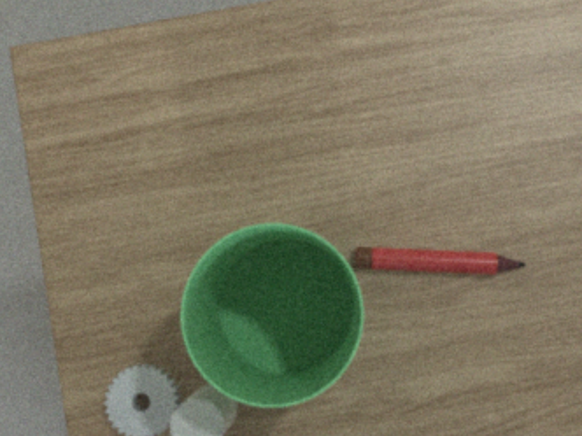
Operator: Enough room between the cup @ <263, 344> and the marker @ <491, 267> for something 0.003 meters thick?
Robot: yes
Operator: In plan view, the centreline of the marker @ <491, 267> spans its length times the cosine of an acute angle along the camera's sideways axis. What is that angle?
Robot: roughly 3°
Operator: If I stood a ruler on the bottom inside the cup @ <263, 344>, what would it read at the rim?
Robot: roughly 0.133 meters
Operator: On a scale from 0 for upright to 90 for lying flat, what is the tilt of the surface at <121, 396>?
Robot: roughly 90°
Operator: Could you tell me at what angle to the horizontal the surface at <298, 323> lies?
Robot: roughly 0°
